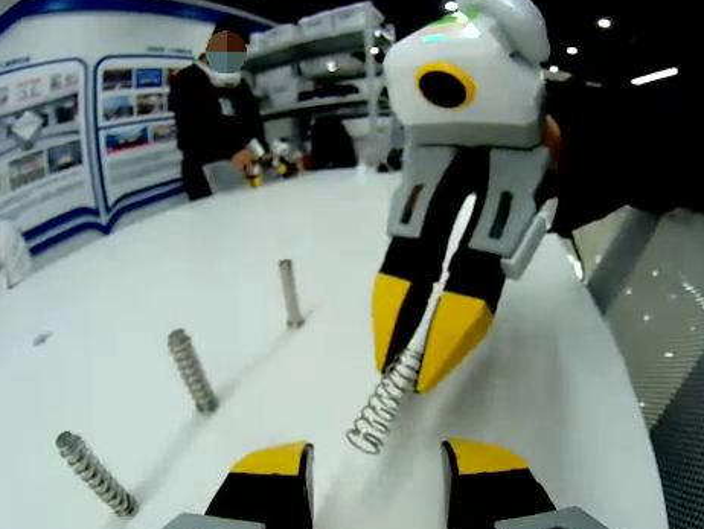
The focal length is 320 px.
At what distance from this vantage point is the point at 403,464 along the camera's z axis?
137 mm

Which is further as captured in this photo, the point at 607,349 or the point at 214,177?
the point at 214,177

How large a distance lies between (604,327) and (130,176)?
2.516 meters

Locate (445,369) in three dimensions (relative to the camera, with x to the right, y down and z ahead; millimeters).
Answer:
(41, 46, 132)

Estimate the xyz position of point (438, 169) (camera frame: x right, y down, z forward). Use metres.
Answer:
(0.046, -0.052, 0.165)

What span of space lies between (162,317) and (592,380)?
1.285 ft

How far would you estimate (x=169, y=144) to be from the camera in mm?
2108

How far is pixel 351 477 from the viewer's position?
0.132 m

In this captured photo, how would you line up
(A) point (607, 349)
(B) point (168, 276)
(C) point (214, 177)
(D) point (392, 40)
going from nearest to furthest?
1. (A) point (607, 349)
2. (B) point (168, 276)
3. (C) point (214, 177)
4. (D) point (392, 40)

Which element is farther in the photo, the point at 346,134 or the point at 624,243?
the point at 346,134

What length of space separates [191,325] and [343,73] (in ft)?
14.681

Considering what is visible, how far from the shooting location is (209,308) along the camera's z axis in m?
0.312

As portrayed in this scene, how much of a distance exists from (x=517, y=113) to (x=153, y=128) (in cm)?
257.6

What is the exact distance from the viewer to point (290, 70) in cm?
305.6

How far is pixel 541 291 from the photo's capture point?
0.287 meters

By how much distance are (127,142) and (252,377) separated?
7.736 feet

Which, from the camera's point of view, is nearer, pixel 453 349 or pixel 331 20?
pixel 453 349

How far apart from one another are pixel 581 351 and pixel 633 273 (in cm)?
14.5

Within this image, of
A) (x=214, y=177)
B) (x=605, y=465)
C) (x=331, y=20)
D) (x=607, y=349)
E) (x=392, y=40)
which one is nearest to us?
(x=605, y=465)

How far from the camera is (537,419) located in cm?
14.7

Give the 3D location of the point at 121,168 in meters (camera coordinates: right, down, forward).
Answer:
(-1.600, -0.698, 1.753)

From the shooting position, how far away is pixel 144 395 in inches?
7.48

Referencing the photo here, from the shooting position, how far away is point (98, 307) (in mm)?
342
